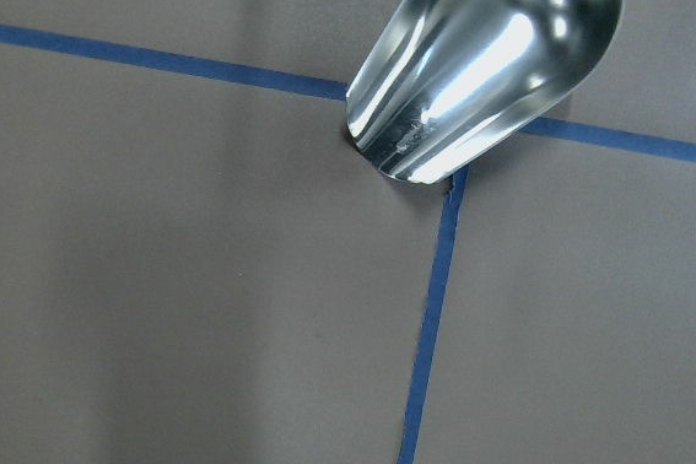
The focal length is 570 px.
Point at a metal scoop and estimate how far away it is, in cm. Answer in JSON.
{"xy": [485, 69], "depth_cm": 29.2}
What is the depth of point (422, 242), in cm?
32.5
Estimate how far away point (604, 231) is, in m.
0.324
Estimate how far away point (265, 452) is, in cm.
33.5
